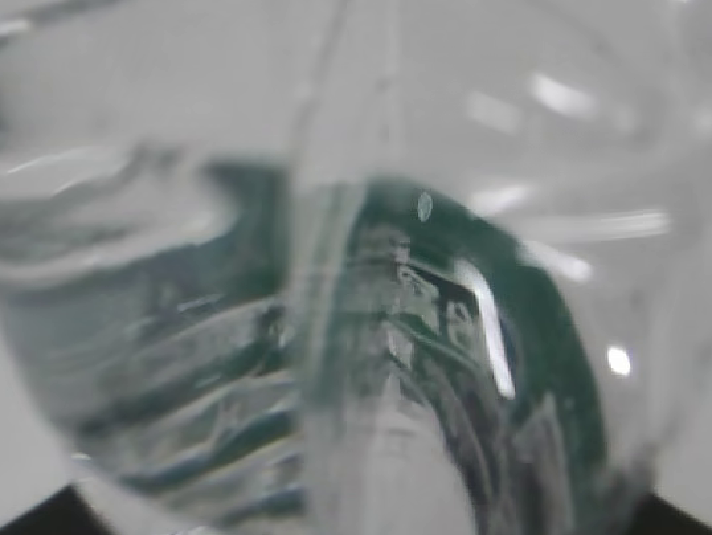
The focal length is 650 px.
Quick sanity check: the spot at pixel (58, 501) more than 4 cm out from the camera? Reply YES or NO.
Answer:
YES
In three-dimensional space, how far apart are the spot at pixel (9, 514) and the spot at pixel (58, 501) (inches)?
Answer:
About 10.0 in, straight-line.
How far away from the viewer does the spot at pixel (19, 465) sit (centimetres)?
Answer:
Roughly 29.5 cm.
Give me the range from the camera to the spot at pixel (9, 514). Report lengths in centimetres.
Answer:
28.6 cm, roughly.
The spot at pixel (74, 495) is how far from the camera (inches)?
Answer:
I'd estimate 3.0 in.
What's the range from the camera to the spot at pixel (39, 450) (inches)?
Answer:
I'd estimate 12.2 in.
